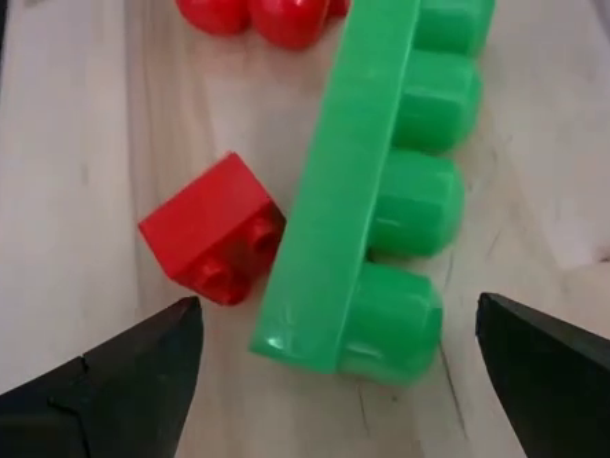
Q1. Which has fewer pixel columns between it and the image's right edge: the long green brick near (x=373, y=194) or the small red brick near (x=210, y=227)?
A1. the long green brick

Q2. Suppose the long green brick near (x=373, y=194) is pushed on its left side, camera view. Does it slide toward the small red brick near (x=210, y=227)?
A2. no

